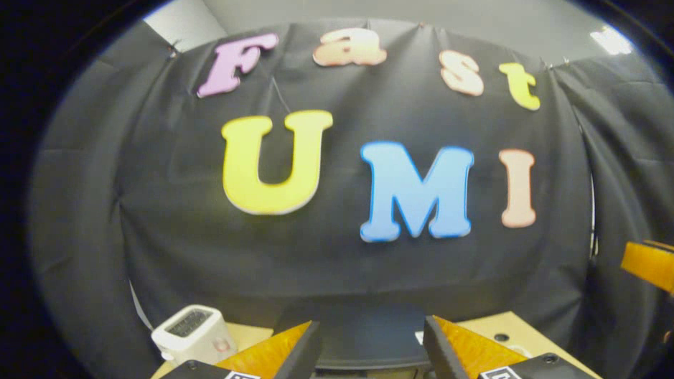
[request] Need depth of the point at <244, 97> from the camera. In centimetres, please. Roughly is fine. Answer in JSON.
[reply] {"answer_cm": 68}
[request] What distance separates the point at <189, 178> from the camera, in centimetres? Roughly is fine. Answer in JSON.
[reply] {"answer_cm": 66}
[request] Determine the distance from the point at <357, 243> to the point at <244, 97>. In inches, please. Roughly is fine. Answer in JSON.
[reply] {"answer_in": 26}
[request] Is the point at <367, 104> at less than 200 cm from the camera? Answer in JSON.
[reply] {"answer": true}
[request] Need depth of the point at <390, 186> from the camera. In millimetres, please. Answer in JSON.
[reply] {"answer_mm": 661}
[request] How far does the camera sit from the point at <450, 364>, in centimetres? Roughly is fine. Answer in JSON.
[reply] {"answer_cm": 6}
